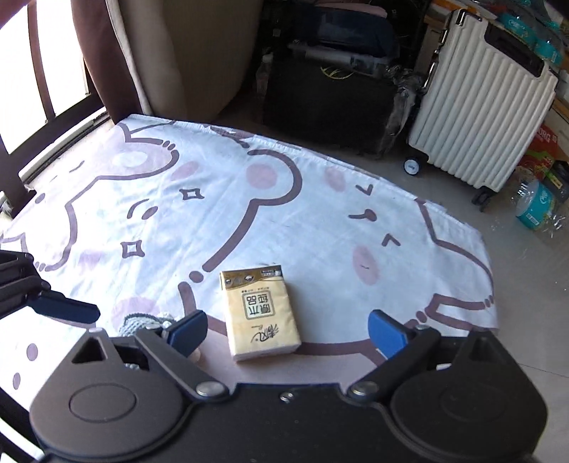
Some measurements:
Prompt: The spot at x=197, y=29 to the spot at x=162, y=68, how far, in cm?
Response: 14.3 cm

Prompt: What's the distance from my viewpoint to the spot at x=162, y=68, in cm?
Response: 37.0 cm

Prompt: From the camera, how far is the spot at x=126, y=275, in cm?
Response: 23.0 cm

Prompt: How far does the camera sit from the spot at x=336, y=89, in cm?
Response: 59.3 cm

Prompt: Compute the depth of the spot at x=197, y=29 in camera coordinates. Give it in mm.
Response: 398 mm

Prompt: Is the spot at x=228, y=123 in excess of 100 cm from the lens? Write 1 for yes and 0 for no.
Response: 0

